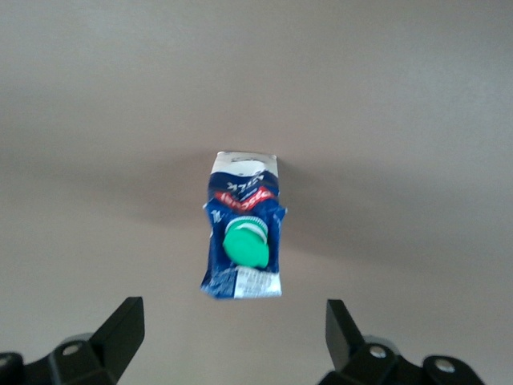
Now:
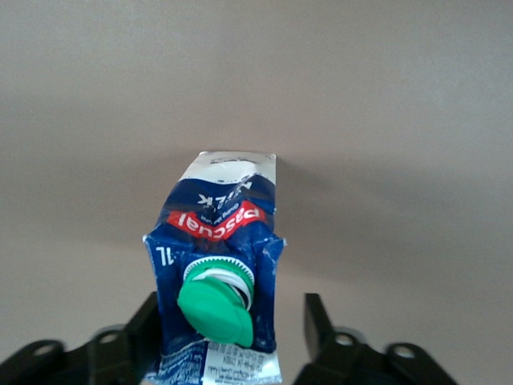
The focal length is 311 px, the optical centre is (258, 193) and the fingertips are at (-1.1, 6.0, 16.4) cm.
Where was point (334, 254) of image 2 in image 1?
[320, 234]
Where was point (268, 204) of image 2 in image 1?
[275, 190]
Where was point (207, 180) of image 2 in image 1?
[231, 173]
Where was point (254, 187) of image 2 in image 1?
[265, 178]
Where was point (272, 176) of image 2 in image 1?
[275, 172]
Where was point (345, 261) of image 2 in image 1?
[328, 240]
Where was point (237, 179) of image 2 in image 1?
[252, 173]
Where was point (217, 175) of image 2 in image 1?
[238, 170]
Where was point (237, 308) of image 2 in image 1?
[260, 245]
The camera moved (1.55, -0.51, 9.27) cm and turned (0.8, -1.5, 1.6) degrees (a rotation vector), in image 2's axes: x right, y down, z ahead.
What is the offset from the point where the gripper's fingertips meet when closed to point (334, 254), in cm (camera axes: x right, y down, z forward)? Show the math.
Match in image 1: (320, 234)
Lens distortion: small
Without the rotation = (320, 234) rotated by (-0.8, 1.5, -1.6) degrees = (330, 237)
Disparity in y = 237 - 254 = -17 px
Pixels from centre = 237 - 193 = 44 px
Depth = (focal length * move down - pixels from centre * move ahead) / disparity = (311 * (-0.51) - 44 * 9.27) / (-17) = (-158.61 - 407.88) / (-17) = -566.49 / (-17) = 33.3 cm
Right of the camera = (x - centre x) * depth / focal length = (334 - 258) * 33.3 / 311 = 8.1 cm
Down from the camera = (y - centre y) * depth / focal length = (254 - 193) * 33.3 / 311 = 6.5 cm
From the fingertips = (right, down, depth) - fingertips = (8.1, 6.5, 33.3) - (-1.1, 6.0, 16.4) = (9.2, 0.5, 16.9) cm
Between the fingers? no
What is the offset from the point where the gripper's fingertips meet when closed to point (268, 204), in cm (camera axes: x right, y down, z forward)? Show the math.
Match in image 1: (275, 190)
Lens distortion: small
Without the rotation = (275, 190) rotated by (-0.8, 1.5, -1.6) degrees = (283, 194)
Disparity in x = 283 - 268 = 15 px
Pixels from centre = 283 - 258 = 25 px
Depth = (focal length * move right - pixels from centre * move ahead) / disparity = (311 * 1.55 - 25 * 9.27) / 15 = (482.05 - 231.75) / 15 = 250.3 / 15 = 16.7 cm
Right of the camera = (x - centre x) * depth / focal length = (268 - 258) * 16.7 / 311 = 0.5 cm
Down from the camera = (y - centre y) * depth / focal length = (204 - 193) * 16.7 / 311 = 0.6 cm
From the fingertips = (right, down, depth) - fingertips = (0.5, 0.6, 16.7) - (-1.1, 6.0, 16.4) = (1.6, -5.4, 0.3) cm
Between the fingers? no
